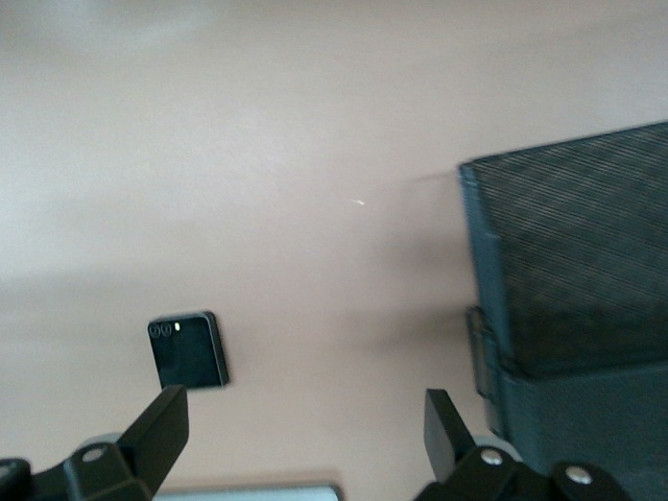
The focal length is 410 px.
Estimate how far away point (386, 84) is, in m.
0.367
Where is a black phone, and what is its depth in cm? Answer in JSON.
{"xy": [186, 344], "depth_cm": 42.5}
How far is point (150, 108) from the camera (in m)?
0.402
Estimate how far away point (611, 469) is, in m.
0.252
